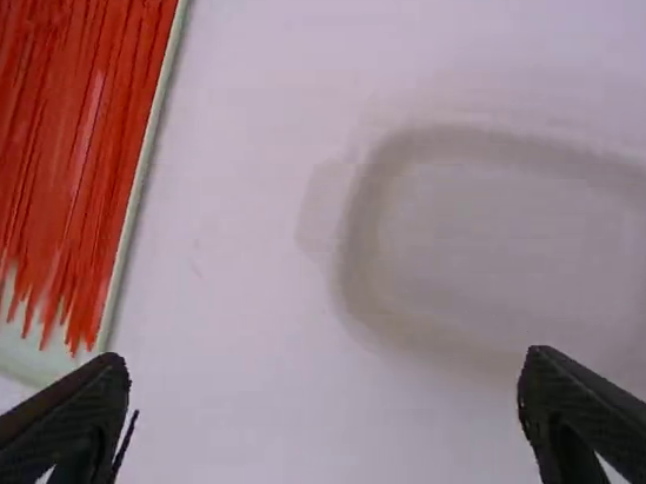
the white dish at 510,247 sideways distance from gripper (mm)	113 to the right
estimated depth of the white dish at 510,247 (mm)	280
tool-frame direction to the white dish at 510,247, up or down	down
